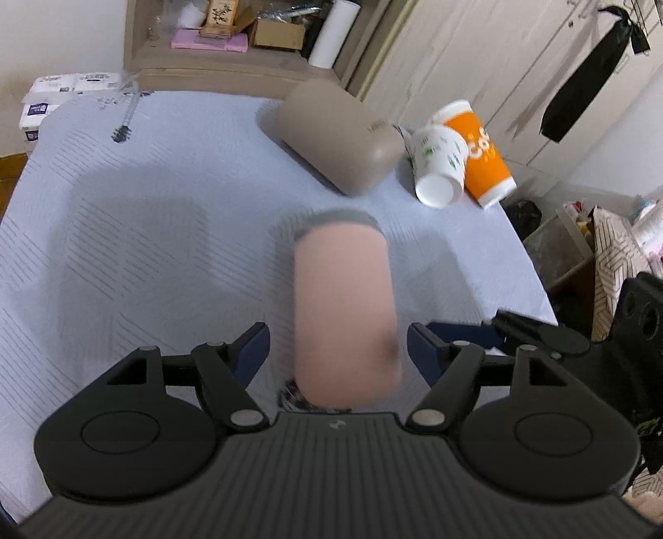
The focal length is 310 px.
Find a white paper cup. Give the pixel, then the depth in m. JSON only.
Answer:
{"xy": [439, 170], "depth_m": 0.300}

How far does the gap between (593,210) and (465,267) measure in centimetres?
55.9

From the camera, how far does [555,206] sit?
3.867 ft

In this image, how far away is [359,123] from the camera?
0.790ft

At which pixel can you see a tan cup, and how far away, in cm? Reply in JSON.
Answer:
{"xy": [335, 137], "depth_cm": 24.5}

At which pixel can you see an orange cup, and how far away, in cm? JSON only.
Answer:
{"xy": [485, 157], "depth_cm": 35.3}

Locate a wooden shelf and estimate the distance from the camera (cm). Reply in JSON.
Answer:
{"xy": [232, 57], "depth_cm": 53.4}

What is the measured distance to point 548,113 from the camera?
62.6 centimetres

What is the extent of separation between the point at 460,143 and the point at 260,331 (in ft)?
1.038

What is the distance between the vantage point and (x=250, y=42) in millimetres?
580

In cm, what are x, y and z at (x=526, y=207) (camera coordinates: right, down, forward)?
(86.7, -21.8, 119.9)

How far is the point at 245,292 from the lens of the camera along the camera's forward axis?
20.3 cm

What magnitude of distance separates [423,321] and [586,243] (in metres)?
0.940

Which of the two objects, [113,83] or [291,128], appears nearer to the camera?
[291,128]

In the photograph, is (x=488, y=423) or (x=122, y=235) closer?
(x=488, y=423)

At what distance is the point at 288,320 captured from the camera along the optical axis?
0.204 meters

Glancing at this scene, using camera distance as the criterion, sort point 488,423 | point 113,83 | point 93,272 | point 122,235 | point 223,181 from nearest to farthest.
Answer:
point 488,423, point 93,272, point 122,235, point 223,181, point 113,83

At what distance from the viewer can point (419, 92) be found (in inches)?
24.28

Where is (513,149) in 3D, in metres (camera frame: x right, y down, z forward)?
(0.594, -0.355, 0.865)

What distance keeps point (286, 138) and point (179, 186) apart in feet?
0.362

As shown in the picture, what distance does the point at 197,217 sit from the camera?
0.218 metres

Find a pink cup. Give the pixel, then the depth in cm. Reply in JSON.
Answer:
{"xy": [343, 307], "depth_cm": 15.6}
